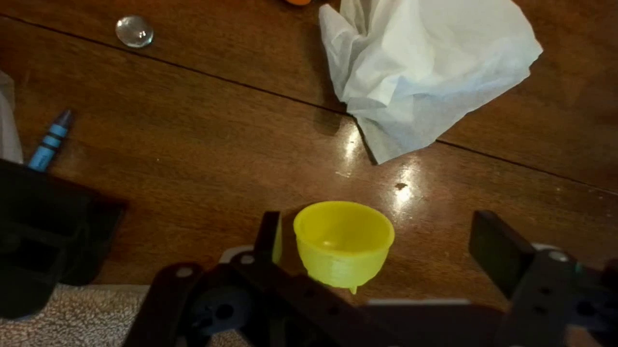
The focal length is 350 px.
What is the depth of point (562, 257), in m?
0.12
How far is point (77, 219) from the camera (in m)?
0.14
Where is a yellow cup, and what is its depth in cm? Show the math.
Pixel: (343, 260)
Edges: (293, 228), (385, 258)
Size in the image = sqrt((385 - 293)**2 + (258 - 228)**2) = 97 px
Physical size ~ 5.5 cm
Depth = focal length * physical size / size in the image = 350 * 5.5 / 97 = 19.8 cm
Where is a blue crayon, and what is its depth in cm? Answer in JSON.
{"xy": [48, 144], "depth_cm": 20.0}
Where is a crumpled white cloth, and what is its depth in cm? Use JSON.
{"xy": [425, 72], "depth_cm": 23.6}
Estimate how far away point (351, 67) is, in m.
0.24
